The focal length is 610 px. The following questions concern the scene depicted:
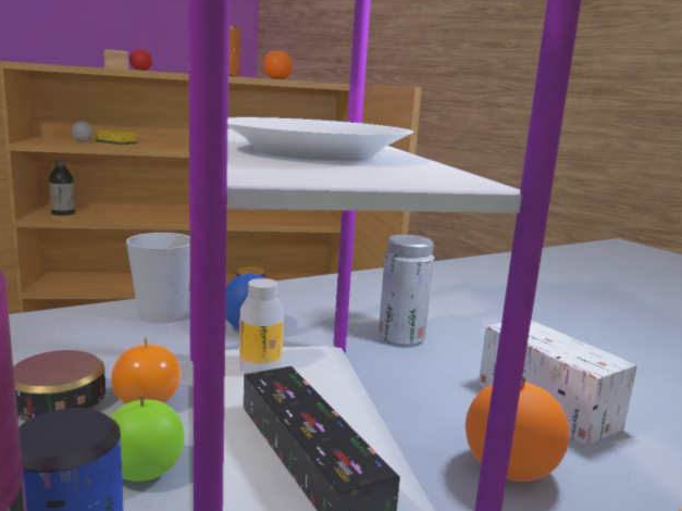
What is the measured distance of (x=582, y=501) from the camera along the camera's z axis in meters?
0.483

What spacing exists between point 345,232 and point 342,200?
0.388m

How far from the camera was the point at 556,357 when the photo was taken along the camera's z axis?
1.907ft

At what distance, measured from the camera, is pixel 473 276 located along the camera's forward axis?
3.513 ft

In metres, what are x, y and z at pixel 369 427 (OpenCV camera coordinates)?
(0.026, 0.157, 0.552)

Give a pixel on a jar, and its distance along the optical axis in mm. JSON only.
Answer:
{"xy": [406, 289], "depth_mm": 732}

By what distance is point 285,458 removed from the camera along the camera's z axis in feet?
1.587

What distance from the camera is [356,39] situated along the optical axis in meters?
0.628

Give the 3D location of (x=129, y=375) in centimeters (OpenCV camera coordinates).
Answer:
(-19.1, 10.9, 54.9)

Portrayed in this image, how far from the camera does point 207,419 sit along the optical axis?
0.298 metres

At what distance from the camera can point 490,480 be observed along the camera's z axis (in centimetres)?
35.4

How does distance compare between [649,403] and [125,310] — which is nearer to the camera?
[649,403]

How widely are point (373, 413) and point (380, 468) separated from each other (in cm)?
14.4

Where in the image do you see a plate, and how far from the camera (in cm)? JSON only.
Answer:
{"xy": [315, 140], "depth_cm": 38.7}

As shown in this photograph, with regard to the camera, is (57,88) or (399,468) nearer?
(399,468)

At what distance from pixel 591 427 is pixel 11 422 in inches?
19.58

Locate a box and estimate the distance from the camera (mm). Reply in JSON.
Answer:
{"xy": [571, 379], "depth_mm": 566}

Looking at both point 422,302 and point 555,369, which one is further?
point 422,302

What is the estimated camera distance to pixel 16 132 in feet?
5.206

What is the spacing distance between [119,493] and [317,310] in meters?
0.560
